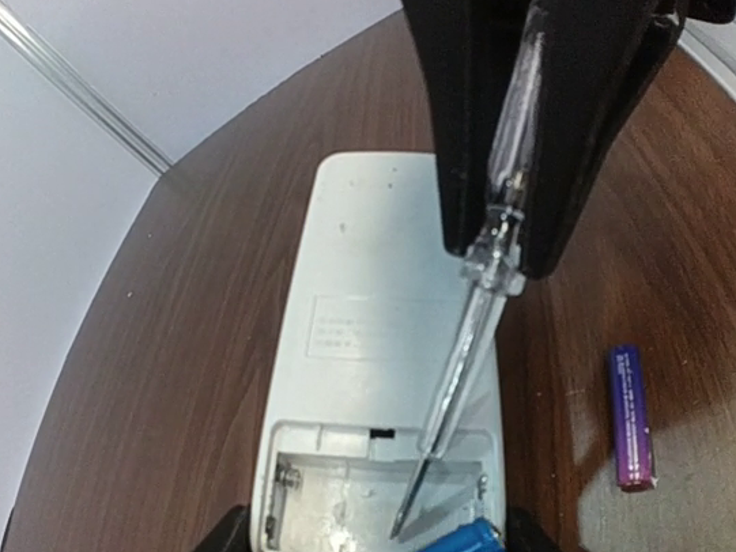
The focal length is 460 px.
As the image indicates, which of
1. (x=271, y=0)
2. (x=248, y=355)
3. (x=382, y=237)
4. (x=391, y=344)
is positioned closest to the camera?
(x=391, y=344)

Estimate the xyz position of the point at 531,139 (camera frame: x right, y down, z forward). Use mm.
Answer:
(30, -26, 79)

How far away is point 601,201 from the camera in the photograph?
0.565ft

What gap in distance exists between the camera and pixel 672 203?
0.150m

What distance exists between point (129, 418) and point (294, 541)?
278 mm

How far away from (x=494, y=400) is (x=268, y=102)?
22.53 inches

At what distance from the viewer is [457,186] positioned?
0.268 ft

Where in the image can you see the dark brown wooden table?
(170, 363)

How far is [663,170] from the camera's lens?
0.528ft

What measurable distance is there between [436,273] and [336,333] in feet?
0.099

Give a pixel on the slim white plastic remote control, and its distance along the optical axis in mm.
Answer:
[361, 295], 114 mm

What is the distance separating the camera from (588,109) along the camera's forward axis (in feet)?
0.203

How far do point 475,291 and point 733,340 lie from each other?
9.7 centimetres

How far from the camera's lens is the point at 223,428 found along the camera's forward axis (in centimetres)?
22.9

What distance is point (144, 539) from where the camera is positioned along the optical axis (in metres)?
0.214

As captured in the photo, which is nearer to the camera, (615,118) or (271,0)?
(615,118)

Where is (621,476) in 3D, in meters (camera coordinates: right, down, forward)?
(0.070, 0.055, 0.105)

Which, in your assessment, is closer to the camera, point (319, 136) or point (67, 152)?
point (319, 136)

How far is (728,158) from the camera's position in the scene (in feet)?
0.469

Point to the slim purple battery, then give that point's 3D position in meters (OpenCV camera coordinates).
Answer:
(629,415), at (0.075, 0.039, 0.113)
